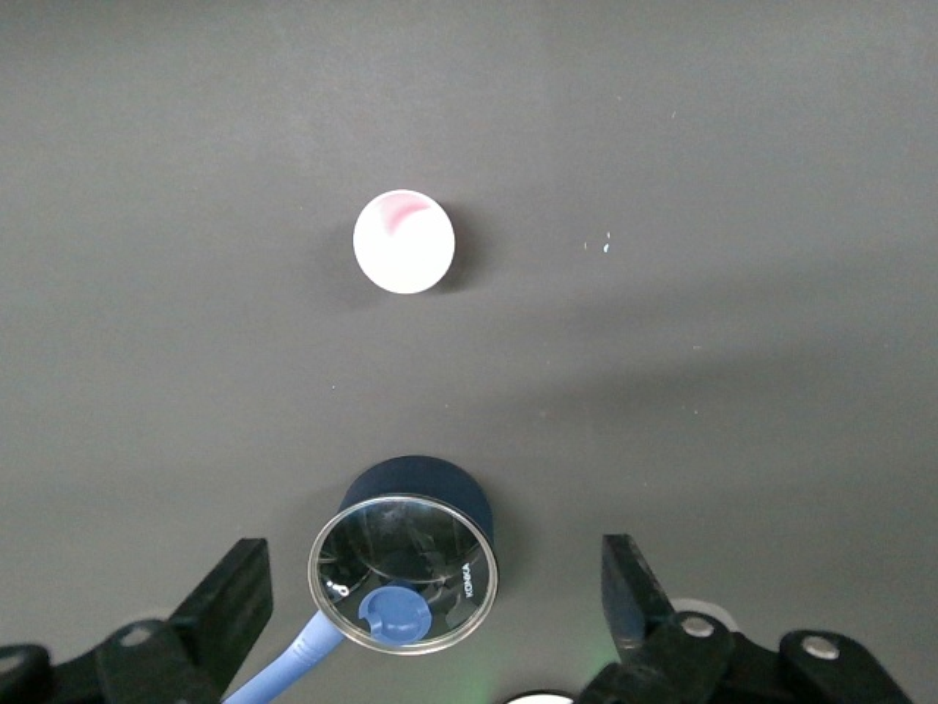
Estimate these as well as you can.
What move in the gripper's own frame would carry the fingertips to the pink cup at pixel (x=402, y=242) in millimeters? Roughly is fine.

Left: 48 mm, then up: 129 mm, then forward: 305 mm

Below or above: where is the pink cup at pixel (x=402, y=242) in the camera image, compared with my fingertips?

Above

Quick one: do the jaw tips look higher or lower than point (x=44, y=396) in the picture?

Lower

